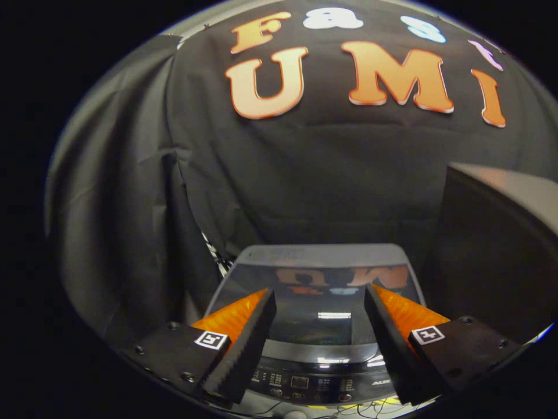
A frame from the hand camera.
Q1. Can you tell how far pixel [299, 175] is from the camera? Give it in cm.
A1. About 65.1 cm

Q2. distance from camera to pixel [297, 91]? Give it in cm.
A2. About 50.9 cm

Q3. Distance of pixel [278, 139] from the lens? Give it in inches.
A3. About 24.2 in

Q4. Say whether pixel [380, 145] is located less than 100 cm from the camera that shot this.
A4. Yep

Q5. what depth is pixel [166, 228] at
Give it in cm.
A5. About 64.7 cm

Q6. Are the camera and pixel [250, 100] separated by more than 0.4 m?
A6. Yep

